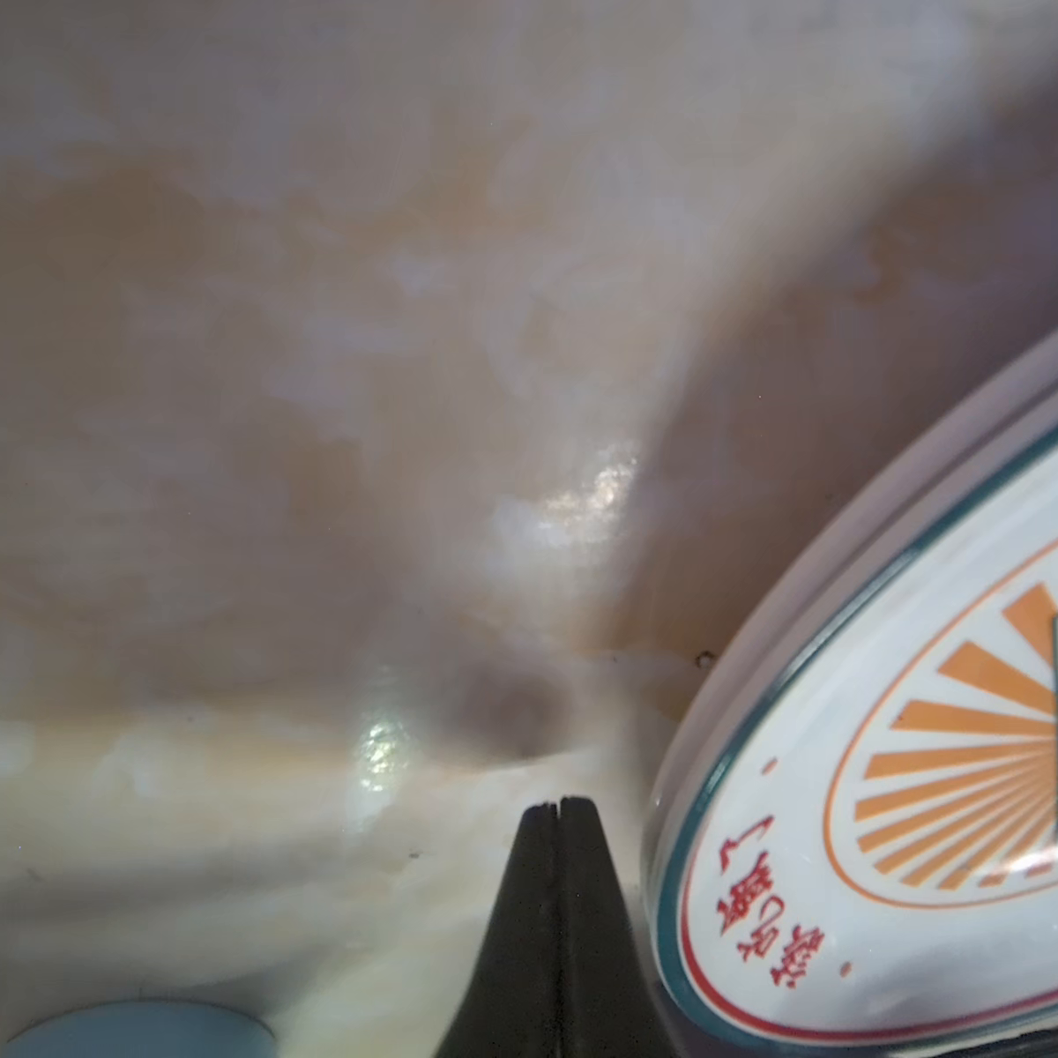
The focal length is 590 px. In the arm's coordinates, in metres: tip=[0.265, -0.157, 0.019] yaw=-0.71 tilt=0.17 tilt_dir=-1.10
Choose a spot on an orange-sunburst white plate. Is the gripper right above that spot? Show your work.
Orange-sunburst white plate: at (1028, 755)
Where the gripper would land: (532, 764)
Error right in the image ~ 0.092 m
Error up in the image ~ -0.003 m
Image right, in the arm's axes = (cos(yaw), sin(yaw)) = (cos(-0.71), sin(-0.71)) = (0.758, -0.652)
Image up, in the arm's axes = (-sin(yaw), cos(yaw)) = (0.652, 0.758)
Move = error right * image right + error up * image up = 0.092 * (0.758, -0.652) + (-0.003) * (0.652, 0.758) = (0.068, -0.062) m
New position = tip + move = (0.265, -0.157) + (0.068, -0.062) = (0.333, -0.219) m
Distance to move = sqrt(0.068**2 + (-0.062)**2) = 0.092 m
Lined up (within 0.02 m)? 0.092 >= 0.02, so no
